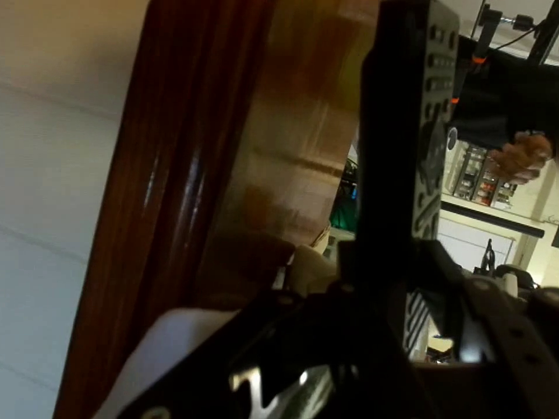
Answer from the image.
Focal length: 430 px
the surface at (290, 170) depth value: 9 in
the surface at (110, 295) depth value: 6 in
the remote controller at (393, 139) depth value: 6 in
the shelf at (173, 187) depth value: 6 in
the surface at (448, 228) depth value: 106 in
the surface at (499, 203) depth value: 99 in
